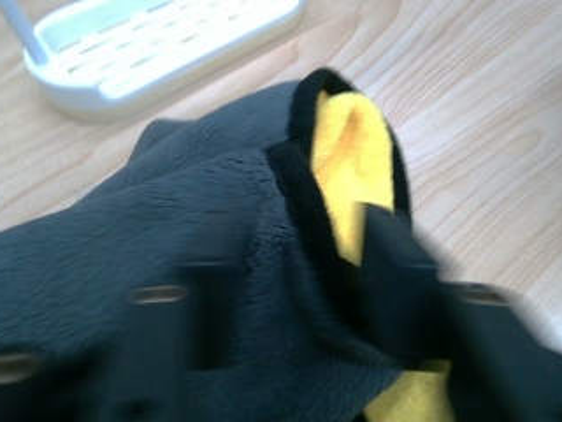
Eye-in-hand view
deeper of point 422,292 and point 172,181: point 172,181
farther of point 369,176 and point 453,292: point 369,176
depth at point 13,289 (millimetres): 97
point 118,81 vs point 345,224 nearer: point 345,224
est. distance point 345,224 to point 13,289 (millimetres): 92
